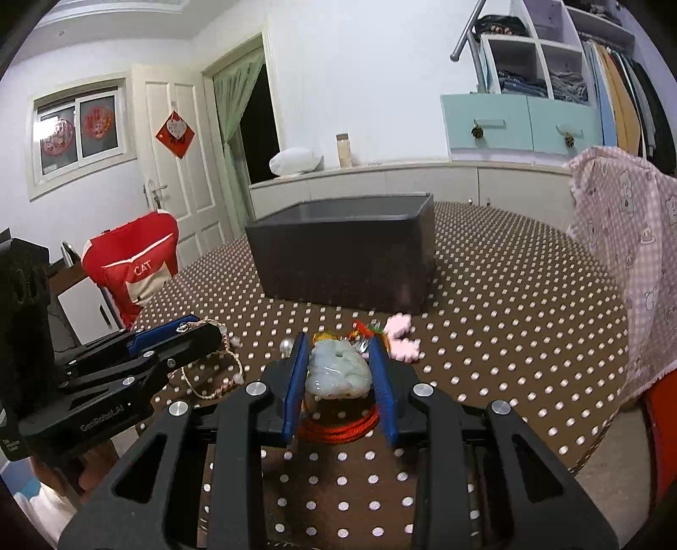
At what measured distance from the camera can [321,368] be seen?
0.360 feet

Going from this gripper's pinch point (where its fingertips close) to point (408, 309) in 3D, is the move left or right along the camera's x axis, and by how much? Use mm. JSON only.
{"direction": "right", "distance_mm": 47}

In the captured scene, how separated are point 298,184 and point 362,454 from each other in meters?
1.23

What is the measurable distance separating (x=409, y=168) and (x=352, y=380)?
990 millimetres

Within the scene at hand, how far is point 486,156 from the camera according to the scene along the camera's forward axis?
0.84 m

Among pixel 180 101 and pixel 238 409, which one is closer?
pixel 238 409

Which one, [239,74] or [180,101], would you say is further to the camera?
[239,74]

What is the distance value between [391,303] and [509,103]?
1.07 m

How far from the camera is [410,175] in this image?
37.28 inches

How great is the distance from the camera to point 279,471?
86 mm

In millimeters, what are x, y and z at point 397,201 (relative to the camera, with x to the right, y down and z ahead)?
(55, -69, 231)

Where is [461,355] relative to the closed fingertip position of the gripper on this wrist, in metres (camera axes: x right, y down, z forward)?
(0.069, 0.008, 0.003)

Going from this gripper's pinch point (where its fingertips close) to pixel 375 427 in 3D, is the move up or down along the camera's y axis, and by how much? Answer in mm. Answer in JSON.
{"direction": "down", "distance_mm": 31}

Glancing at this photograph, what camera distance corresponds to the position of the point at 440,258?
0.817 feet

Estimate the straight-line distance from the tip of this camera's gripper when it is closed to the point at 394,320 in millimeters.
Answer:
48

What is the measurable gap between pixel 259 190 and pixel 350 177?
539 millimetres

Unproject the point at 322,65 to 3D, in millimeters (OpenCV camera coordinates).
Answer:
(-99, -1327, 1252)

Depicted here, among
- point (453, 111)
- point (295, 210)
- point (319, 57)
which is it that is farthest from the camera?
point (319, 57)

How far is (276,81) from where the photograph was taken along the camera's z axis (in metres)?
1.44

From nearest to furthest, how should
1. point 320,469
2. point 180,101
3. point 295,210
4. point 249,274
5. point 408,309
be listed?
point 320,469, point 408,309, point 295,210, point 249,274, point 180,101

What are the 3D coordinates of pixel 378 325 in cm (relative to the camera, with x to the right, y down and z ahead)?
(2.7, 3.3, 17.0)

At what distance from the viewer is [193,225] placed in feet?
6.07

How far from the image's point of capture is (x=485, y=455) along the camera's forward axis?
0.169 ft

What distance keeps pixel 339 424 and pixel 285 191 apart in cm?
126.6

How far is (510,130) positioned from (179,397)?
3.880 feet

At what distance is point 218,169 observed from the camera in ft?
6.84

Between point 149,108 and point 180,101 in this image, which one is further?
point 180,101
